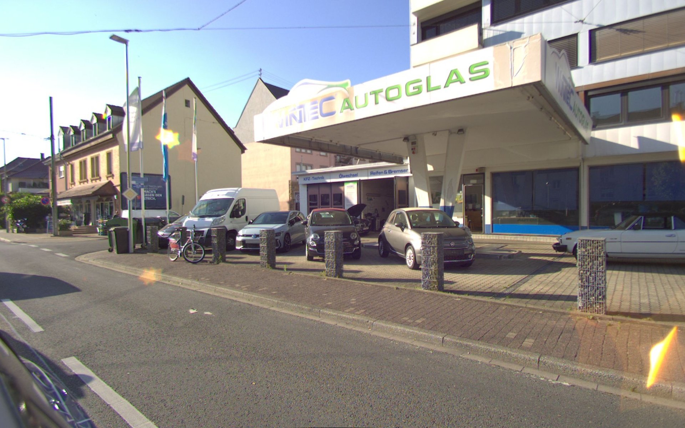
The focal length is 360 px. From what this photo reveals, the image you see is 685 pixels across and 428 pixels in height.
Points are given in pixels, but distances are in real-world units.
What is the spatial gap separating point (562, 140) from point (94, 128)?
35035mm

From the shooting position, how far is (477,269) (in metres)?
8.58

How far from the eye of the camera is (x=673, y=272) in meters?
7.48

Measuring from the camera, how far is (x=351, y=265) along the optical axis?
31.5 ft

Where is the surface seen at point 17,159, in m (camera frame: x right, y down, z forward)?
(-56.52, -9.22, 62.89)

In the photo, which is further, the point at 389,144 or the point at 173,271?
the point at 389,144

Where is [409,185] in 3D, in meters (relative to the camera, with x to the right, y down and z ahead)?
(4.01, -1.48, 19.90)

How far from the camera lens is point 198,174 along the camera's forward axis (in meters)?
32.5

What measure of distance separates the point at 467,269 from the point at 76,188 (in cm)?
3892

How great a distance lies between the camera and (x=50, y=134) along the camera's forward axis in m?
26.4

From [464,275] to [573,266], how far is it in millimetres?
2912

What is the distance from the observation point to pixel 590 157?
13.7m

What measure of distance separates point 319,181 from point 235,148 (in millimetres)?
15203

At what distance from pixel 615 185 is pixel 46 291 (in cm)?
1799

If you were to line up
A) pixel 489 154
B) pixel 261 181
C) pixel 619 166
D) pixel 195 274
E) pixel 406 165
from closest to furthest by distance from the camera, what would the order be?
pixel 195 274
pixel 619 166
pixel 489 154
pixel 406 165
pixel 261 181

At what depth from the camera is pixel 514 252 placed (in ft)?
35.4

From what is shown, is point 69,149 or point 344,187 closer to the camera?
point 344,187

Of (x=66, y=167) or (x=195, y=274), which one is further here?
(x=66, y=167)

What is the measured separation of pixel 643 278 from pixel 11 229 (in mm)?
45114

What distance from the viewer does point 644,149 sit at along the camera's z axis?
12.5m

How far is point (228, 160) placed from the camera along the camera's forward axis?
34.9m

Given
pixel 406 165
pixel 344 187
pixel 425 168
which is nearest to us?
pixel 425 168

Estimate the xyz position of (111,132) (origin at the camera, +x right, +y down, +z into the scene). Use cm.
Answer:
(-1690, -583, 2670)
